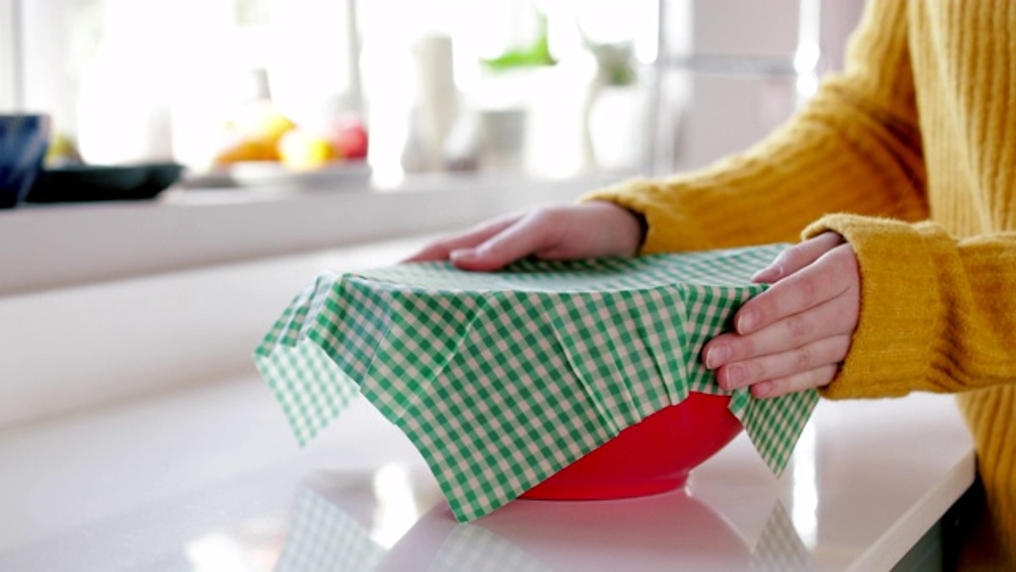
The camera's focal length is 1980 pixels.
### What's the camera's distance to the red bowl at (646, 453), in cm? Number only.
123.1

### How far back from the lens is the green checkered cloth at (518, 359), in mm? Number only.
1162

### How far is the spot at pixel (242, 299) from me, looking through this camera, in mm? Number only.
1813

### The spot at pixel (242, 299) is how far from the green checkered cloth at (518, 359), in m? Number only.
0.698

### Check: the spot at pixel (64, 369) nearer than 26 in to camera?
No.

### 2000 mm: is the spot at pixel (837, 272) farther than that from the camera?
No.

